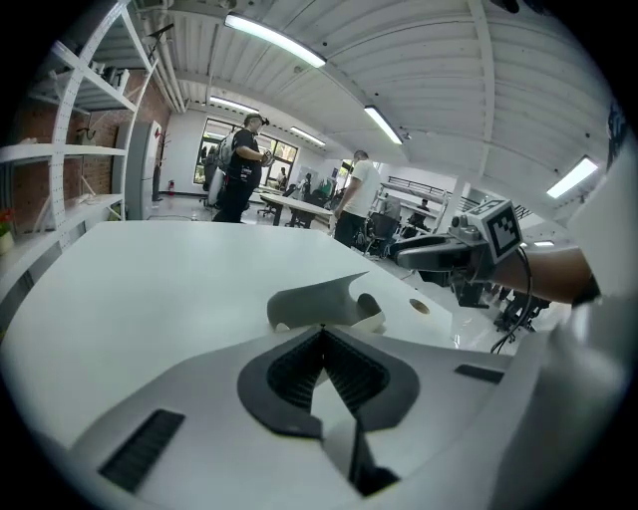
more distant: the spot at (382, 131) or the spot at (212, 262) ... The spot at (382, 131).
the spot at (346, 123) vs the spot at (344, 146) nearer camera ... The spot at (346, 123).
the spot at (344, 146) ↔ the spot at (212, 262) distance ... 5.08 metres.
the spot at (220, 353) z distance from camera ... 0.07 metres.
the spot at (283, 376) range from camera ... 0.07 metres.
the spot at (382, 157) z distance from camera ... 3.93 metres.
